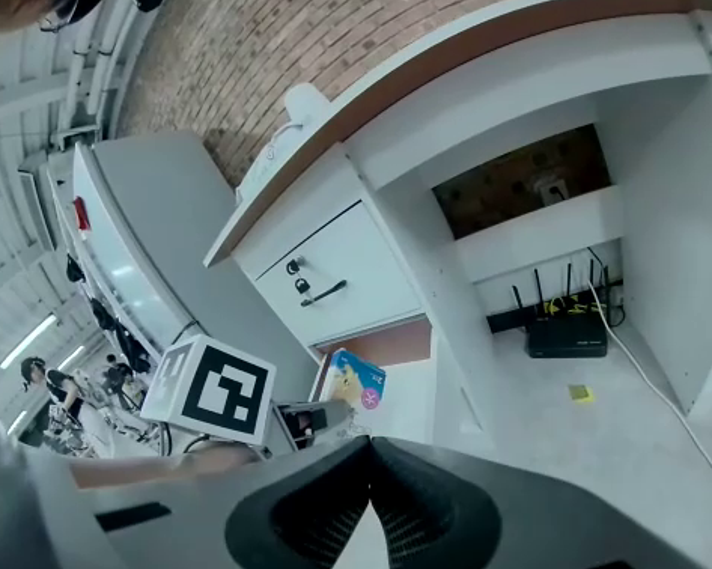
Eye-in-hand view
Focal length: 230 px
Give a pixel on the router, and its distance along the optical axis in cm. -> 568,334, 56.7 cm
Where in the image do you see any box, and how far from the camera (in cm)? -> 352,380, 28.4 cm
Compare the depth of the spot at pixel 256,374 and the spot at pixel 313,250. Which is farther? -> The spot at pixel 313,250.
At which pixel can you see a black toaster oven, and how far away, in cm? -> No black toaster oven visible.
